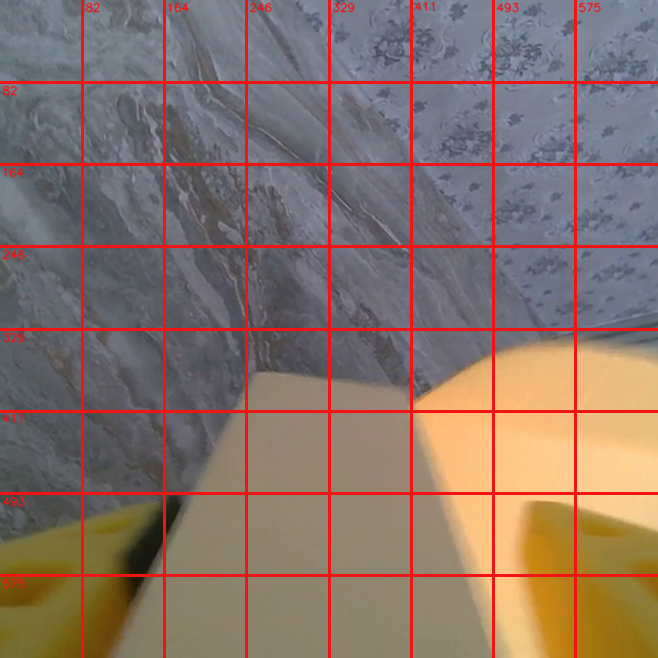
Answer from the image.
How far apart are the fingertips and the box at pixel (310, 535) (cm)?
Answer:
2.2cm
